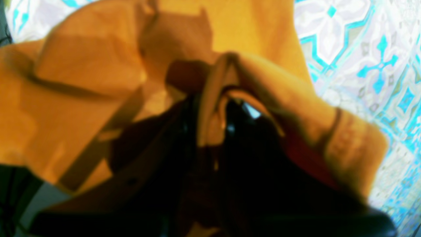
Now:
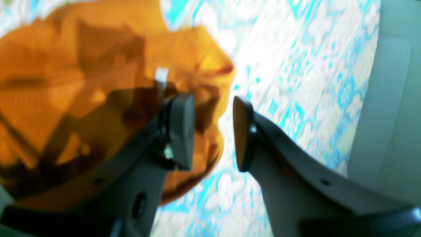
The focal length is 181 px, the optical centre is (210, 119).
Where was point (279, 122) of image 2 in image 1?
[414, 121]
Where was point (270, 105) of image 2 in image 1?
[404, 95]
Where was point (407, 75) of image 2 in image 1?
out of view
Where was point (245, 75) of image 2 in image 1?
[378, 54]
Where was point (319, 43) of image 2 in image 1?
out of view
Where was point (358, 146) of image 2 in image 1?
out of view
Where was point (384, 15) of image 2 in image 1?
out of view
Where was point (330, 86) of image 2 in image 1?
out of view
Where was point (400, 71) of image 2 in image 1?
out of view
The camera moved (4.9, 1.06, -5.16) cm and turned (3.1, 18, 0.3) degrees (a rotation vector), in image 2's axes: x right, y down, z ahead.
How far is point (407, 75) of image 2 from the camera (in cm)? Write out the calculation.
In image 1: out of view, so can't triangulate
Depth ≈ 55.1 cm
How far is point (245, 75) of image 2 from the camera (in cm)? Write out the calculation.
In image 1: (378, 54)
Lens distortion: small
Corrected for the turn = (378, 54) rotated by (-3.1, -18, -0.3) degrees = (292, 76)
Shift in x = 292 - 245 = 47 px
Pixels from centre = 292 - 210 = 82 px
Depth = (focal length · move right - pixels from centre · move ahead) / shift = (181 · 4.9 - 82 · (-5.16)) / 47 = (886.9 - (-423.12)) / 47 = 1310.02 / 47 = 27.9 cm
